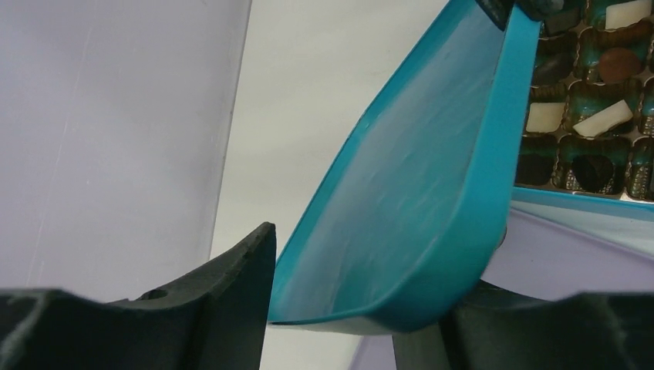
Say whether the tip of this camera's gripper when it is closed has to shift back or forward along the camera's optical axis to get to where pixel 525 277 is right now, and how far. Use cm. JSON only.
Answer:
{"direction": "forward", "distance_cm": 13.9}

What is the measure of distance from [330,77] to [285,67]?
11.2 cm

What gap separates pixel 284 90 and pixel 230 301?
0.513 m

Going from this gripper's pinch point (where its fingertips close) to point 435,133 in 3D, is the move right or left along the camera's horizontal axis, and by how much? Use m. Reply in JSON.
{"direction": "right", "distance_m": 0.038}

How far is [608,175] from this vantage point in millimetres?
252

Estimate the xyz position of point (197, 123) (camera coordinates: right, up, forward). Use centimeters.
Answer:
(-24.8, 11.5, 61.2)

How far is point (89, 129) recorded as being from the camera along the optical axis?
484 mm

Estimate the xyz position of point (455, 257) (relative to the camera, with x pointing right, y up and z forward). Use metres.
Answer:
(0.022, -0.013, 0.058)

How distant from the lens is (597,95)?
0.262m

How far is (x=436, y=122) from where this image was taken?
0.398 ft

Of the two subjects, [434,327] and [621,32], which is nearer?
[434,327]

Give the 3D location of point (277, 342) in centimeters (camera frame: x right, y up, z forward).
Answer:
(-7.6, -21.6, 45.7)

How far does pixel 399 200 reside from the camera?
110 mm

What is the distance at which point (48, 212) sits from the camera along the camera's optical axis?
446 mm

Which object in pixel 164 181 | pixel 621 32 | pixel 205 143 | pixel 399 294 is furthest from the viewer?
pixel 205 143

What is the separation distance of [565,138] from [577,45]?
0.264 ft

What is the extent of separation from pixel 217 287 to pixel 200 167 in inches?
22.89

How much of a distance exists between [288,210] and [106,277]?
0.294 metres

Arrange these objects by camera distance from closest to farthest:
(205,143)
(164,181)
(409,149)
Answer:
(409,149), (164,181), (205,143)

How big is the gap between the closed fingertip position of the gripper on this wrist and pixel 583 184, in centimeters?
23.1

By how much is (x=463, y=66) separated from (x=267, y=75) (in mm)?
508

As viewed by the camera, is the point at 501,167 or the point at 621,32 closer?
the point at 501,167

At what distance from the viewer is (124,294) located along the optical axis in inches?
20.23

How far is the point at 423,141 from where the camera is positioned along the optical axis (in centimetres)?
12.1

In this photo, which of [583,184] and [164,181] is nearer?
[583,184]

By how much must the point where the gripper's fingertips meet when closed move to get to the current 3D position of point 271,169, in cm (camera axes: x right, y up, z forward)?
(-9.5, 4.6, 38.3)

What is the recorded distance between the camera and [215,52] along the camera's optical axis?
640 mm
